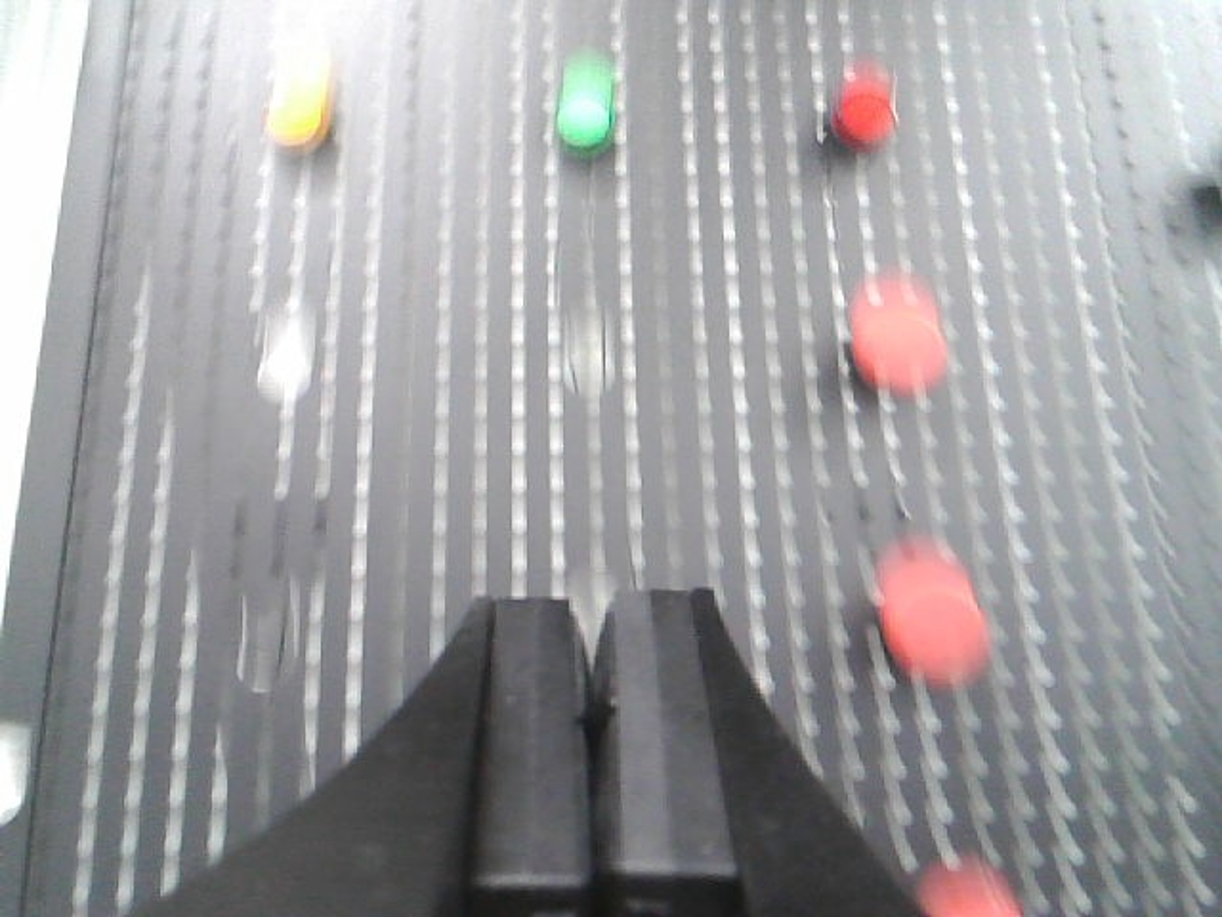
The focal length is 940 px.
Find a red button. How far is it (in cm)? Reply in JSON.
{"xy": [898, 335], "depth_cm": 37.4}
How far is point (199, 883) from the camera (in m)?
0.06
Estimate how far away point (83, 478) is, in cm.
39.7
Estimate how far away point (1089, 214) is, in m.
0.42
